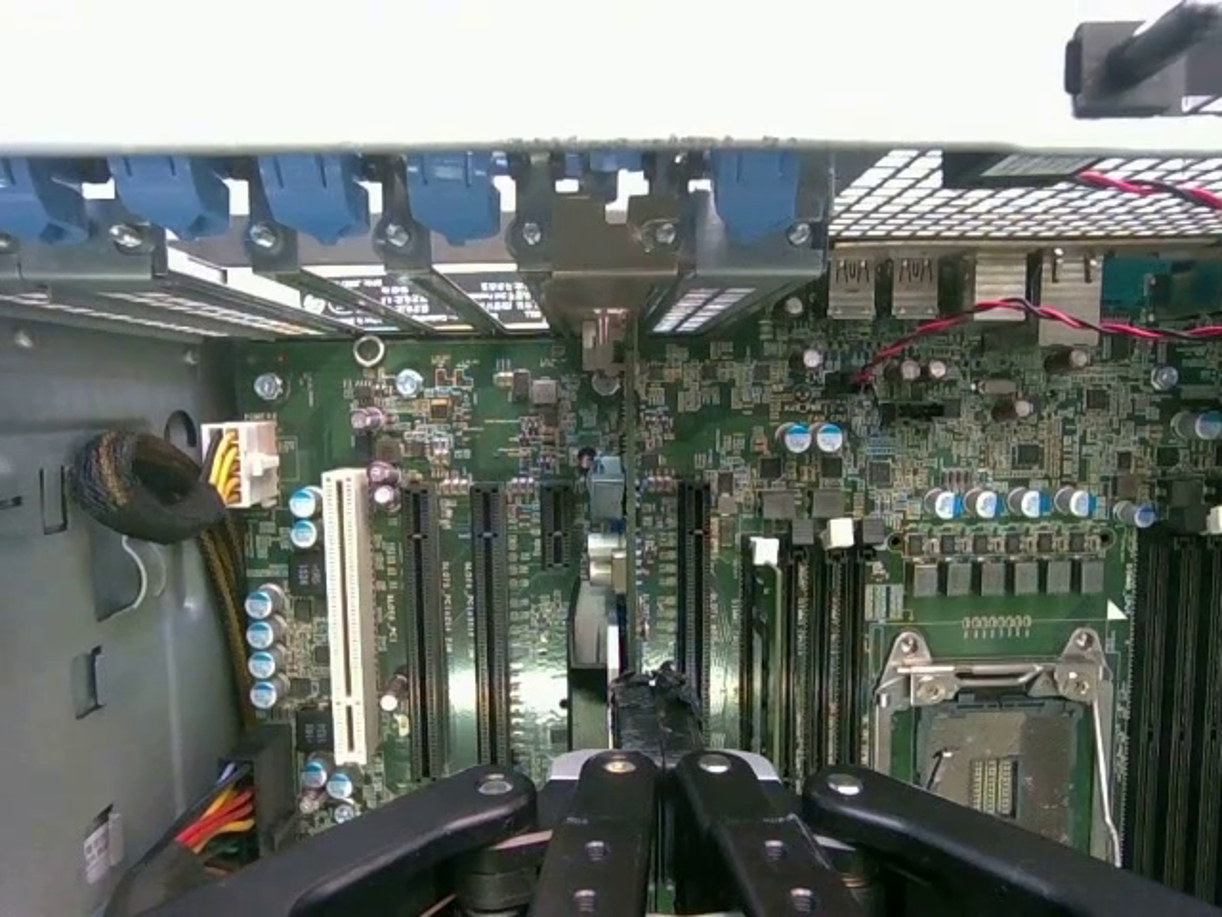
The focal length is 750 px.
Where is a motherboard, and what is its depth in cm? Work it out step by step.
Location: (875, 554)
Opposite edges: (248, 547), (1136, 578)
Size in pixels = √((1136 − 248)² + (578 − 547)²) = 889 px
True size ≈ 27.3 cm
Distance from the camera = focal length × true size ÷ size in pixels = 750 × 27.3 ÷ 889 = 23.0 cm
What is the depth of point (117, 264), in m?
0.113
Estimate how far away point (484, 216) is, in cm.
10.6
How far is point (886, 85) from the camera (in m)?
0.073
